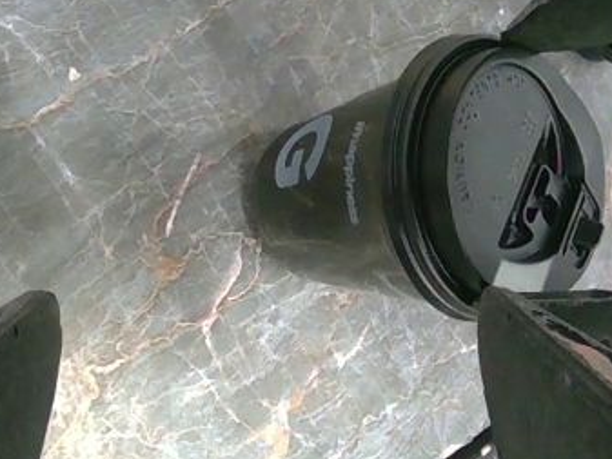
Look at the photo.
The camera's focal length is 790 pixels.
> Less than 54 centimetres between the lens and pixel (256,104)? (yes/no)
Yes
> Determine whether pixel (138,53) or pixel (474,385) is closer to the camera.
Pixel (138,53)
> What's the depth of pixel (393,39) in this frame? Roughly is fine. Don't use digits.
Thirty-seven centimetres
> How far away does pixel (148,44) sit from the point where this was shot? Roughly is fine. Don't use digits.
Twenty-nine centimetres
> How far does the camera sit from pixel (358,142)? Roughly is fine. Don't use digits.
Twenty-four centimetres
